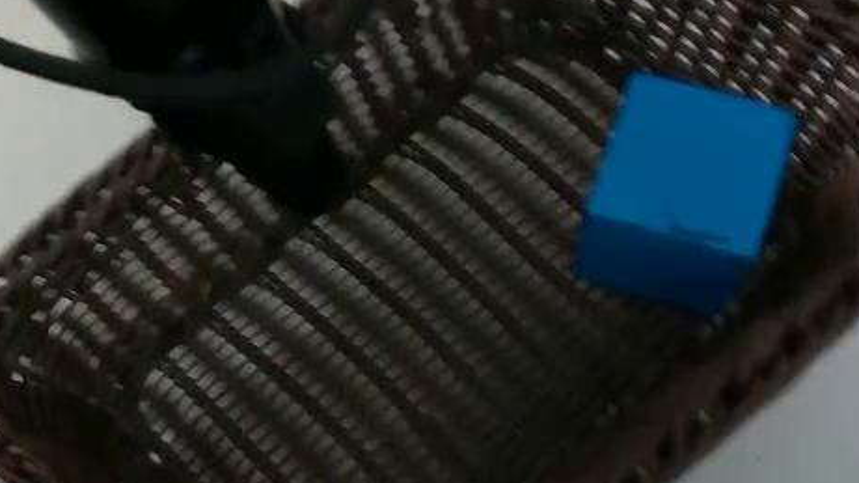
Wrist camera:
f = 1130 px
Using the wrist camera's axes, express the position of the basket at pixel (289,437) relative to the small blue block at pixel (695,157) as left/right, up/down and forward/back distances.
left by 14.1 cm; down by 9.7 cm; forward by 5.3 cm
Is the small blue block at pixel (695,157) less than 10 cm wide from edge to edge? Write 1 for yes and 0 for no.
1
